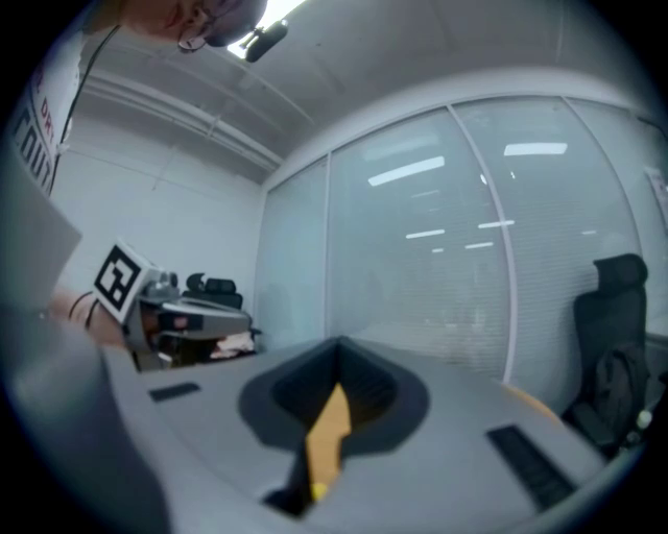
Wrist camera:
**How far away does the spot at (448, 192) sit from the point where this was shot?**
about 72.2 centimeters

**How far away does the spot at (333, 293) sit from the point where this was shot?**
about 106.7 centimeters

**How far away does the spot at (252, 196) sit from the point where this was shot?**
about 198.4 centimeters

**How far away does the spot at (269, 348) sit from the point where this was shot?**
about 142.0 centimeters

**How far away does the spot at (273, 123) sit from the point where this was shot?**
about 171.0 centimeters

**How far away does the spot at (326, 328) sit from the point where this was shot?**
about 105.1 centimeters

